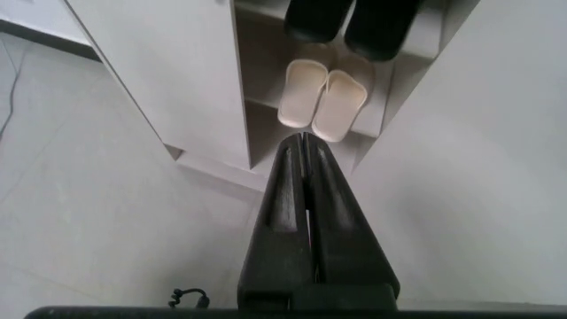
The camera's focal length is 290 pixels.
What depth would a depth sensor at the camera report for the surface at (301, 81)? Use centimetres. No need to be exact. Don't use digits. Sixty centimetres.
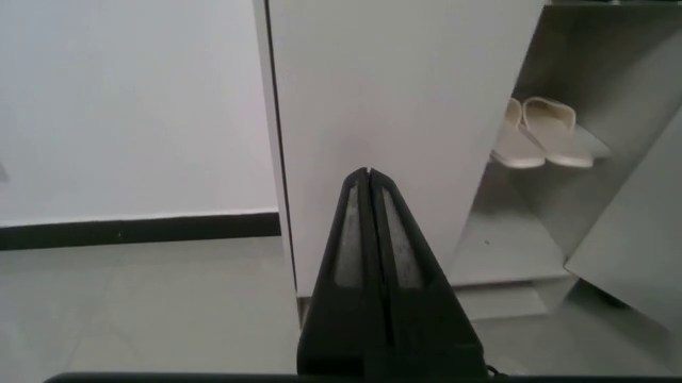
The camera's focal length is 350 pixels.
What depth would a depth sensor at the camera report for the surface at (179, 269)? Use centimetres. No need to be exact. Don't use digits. Seventy-four centimetres.
